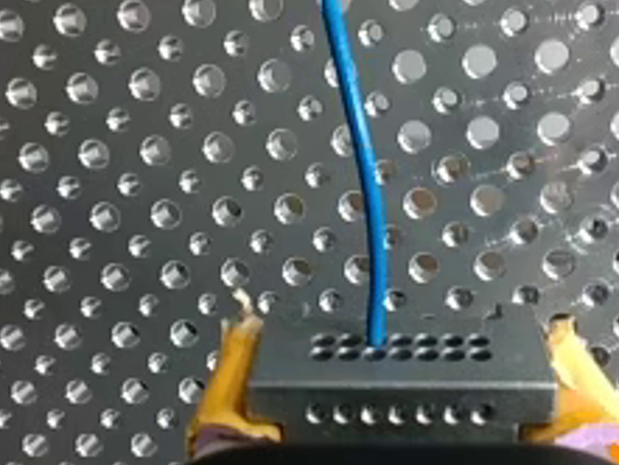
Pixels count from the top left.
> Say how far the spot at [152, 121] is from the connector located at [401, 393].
17.3cm
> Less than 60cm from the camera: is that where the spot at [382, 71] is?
yes
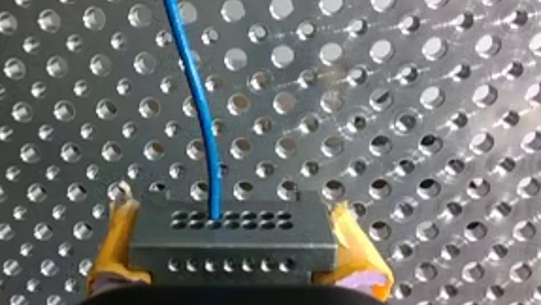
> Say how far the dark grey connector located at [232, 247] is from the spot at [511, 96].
17.1cm
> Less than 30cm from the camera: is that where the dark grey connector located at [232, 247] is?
yes
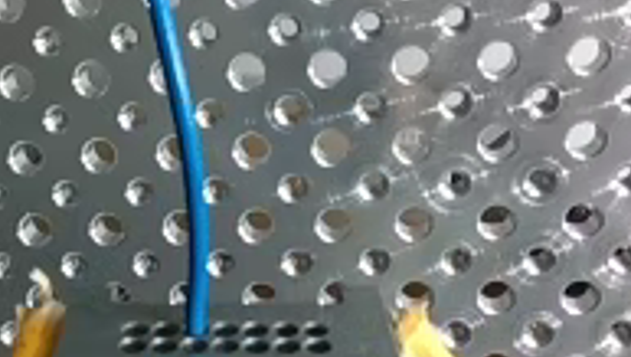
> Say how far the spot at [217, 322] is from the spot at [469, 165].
14.0cm
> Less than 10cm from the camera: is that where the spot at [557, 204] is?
no
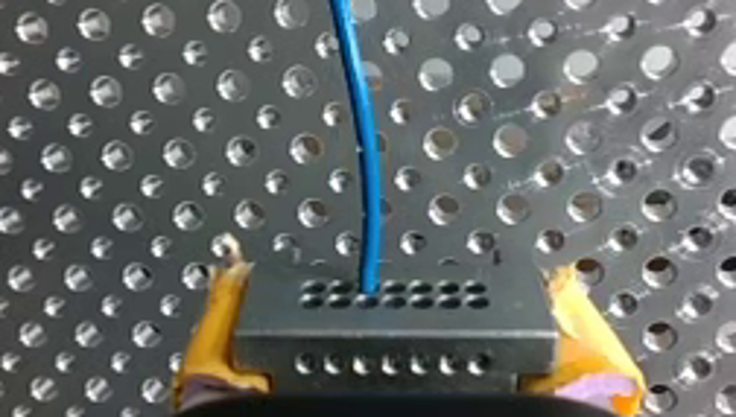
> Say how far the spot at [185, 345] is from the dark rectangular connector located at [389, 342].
18.9cm
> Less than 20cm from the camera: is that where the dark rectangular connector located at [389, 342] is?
yes
